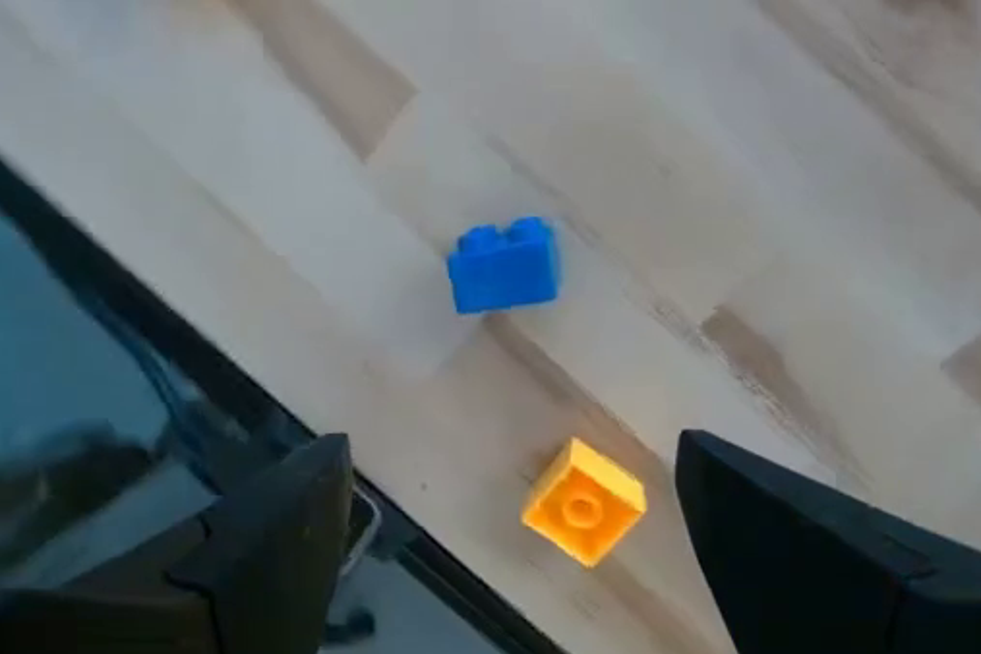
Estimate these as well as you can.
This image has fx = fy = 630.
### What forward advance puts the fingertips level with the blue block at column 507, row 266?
92 mm

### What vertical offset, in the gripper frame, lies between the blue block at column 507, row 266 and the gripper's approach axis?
Up 13 mm

